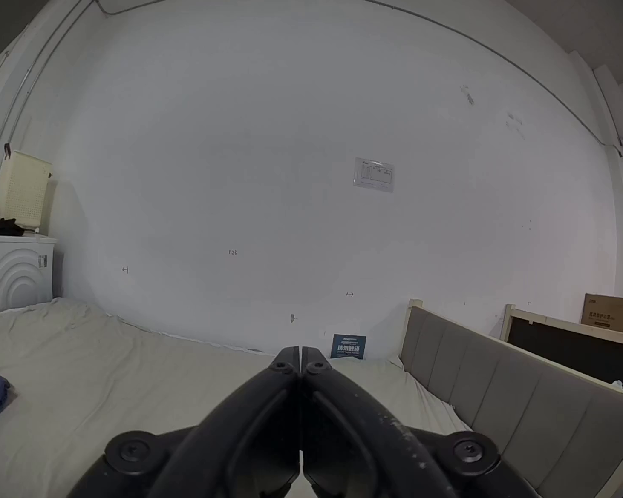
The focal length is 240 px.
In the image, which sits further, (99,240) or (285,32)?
(285,32)

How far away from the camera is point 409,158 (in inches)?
48.96

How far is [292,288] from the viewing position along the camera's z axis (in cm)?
117.7

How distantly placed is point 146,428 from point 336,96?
1.650m

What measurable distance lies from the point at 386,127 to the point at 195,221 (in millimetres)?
1170

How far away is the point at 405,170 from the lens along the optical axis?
4.068ft

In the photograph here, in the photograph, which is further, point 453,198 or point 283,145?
point 453,198

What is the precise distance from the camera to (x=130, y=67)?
3.550 feet

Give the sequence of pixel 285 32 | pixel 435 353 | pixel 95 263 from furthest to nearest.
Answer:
pixel 285 32, pixel 95 263, pixel 435 353

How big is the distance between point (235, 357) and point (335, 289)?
1.904 feet

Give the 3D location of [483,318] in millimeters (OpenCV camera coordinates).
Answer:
(1102, 449, 1262)

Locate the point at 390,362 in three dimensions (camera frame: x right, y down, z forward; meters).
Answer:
(0.400, 0.572, 1.091)

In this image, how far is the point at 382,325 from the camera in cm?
121.0

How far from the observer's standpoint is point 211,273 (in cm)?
114.2

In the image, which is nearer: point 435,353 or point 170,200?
point 435,353

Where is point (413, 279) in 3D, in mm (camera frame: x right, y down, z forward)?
(551, 163, 1231)

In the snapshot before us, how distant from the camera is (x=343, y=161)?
121.0 cm

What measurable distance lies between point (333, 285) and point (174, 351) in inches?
31.64

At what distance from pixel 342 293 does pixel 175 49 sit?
1.945 meters

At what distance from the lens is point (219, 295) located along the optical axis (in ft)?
3.751

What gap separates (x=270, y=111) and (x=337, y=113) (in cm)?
37.1

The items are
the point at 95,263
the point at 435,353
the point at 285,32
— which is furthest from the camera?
the point at 285,32

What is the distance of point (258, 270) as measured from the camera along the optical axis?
1.164m
